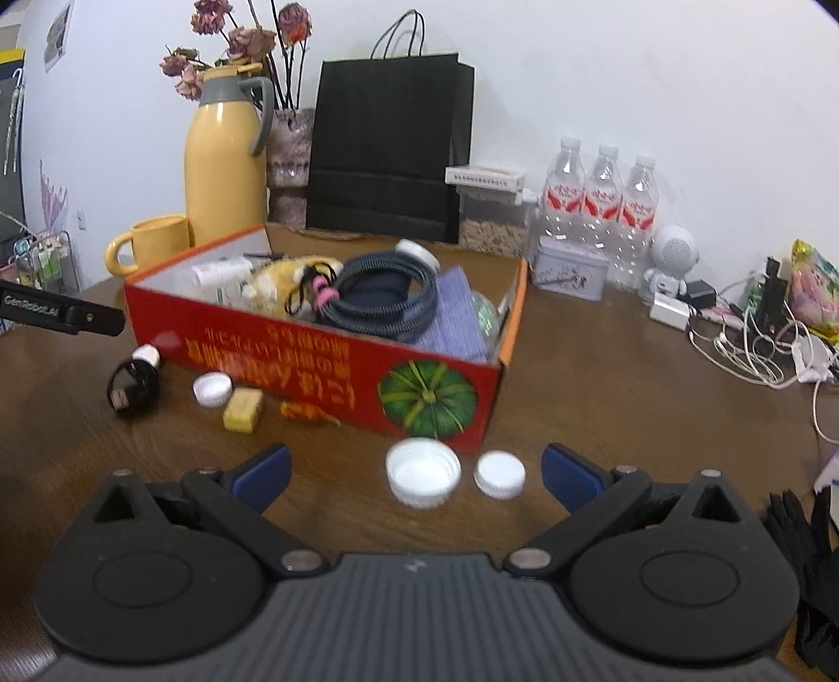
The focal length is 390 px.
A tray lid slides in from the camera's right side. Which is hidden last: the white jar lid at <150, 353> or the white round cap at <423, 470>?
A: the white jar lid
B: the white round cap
A
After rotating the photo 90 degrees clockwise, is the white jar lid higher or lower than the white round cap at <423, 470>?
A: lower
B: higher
B
